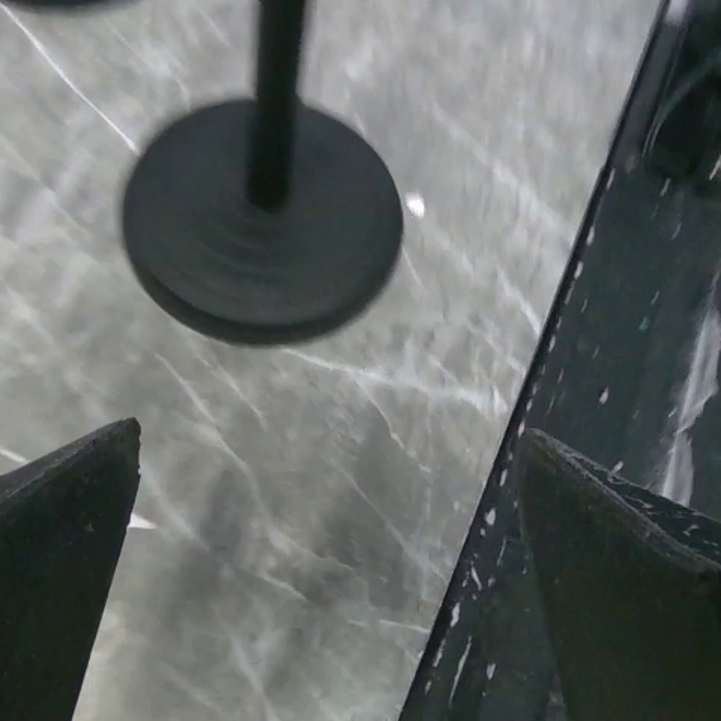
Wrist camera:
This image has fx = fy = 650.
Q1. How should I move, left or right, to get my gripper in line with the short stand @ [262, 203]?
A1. Left.

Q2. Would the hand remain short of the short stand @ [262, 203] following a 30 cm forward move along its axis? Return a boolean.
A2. False

